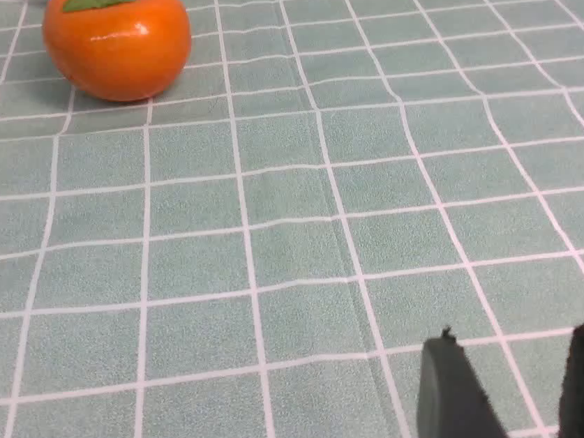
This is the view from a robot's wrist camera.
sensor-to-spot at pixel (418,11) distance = 45.4 centimeters.
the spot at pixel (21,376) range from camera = 24.5 centimeters.
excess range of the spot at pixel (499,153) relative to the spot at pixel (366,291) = 6.6 centimeters.
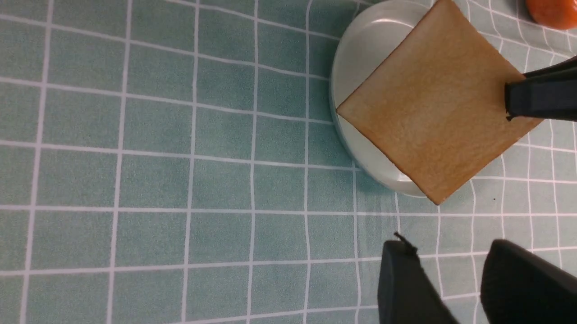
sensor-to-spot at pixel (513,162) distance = 50.2 centimeters.
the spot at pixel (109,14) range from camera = 28.9 centimeters.
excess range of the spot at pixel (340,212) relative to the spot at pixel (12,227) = 12.3 centimeters.
